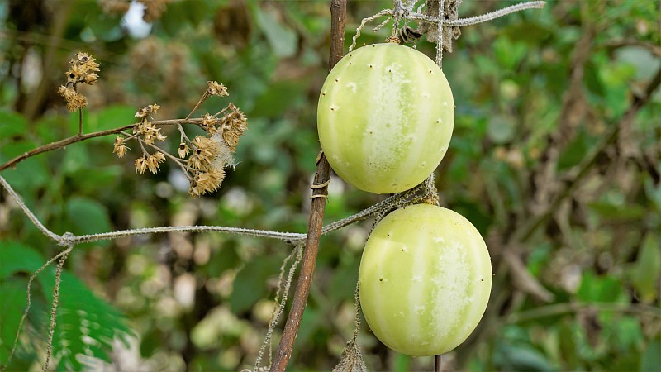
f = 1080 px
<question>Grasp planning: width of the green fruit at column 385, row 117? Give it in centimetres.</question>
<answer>4.0 centimetres</answer>
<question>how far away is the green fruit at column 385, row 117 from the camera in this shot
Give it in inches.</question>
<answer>12.6 inches</answer>
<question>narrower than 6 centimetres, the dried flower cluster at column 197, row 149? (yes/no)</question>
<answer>yes</answer>
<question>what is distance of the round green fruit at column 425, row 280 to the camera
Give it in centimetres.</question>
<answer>32.7 centimetres</answer>
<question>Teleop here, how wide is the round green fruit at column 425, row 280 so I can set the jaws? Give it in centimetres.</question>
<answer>4.0 centimetres</answer>
